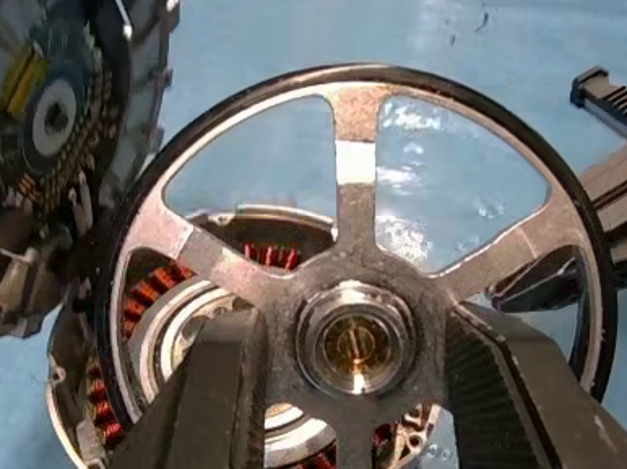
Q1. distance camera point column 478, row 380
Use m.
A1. 0.080m

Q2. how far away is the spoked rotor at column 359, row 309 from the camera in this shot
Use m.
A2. 0.094m

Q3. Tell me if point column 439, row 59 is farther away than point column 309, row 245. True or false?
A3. true

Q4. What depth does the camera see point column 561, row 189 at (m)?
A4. 0.100m

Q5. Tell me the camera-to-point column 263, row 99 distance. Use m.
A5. 0.099m

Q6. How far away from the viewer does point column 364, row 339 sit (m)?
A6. 0.095m

